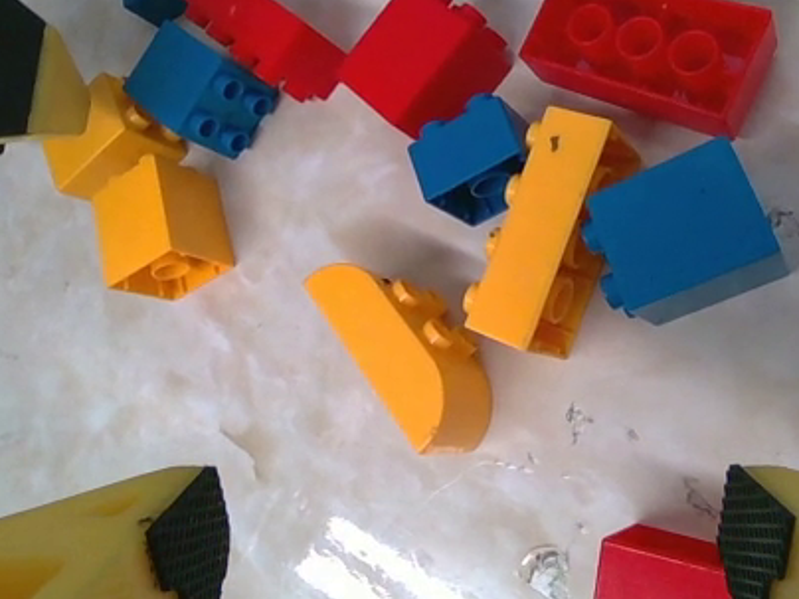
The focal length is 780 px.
Q1. Is the yellow lego @ (420,362) wider than a width of 2 inches? Return JSON.
A1. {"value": false}

Q2. Imagine someone sliding the small red plastic brick @ (661,594) over to the yellow lego @ (420,362). Right or left, in the image? Return JSON.
A2. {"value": "left"}

Q3. In terms of the image's left and right, which way does the yellow lego @ (420,362) go to reach the red lego @ (679,56)? Return JSON.
A3. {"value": "right"}

Q4. To bring the red lego @ (679,56) over to the small red plastic brick @ (661,594), does the robot need to move it down or up in the image? Return JSON.
A4. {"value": "down"}

Q5. The yellow lego @ (420,362) doesn't move. Which direction in the frame, up or down, does the red lego @ (679,56) have to travel to reach it? Return JSON.
A5. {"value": "down"}

